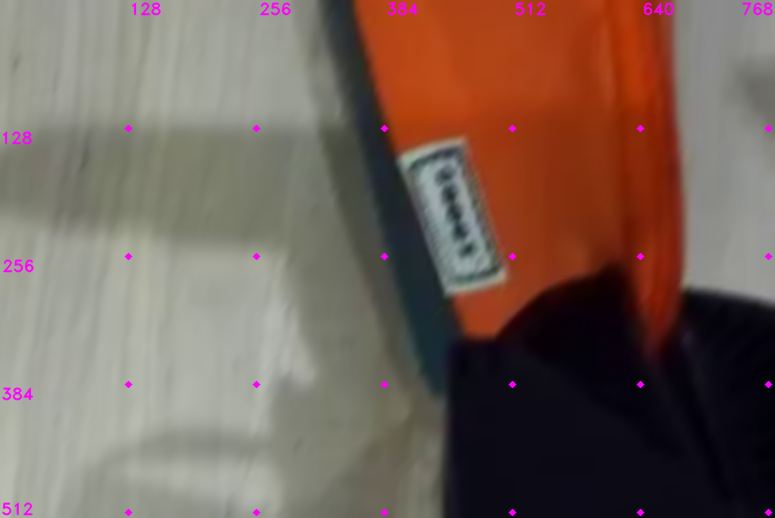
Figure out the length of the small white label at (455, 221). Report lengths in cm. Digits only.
3.4

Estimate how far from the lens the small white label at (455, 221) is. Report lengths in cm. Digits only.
20.9

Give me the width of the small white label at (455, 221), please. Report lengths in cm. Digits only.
1.5

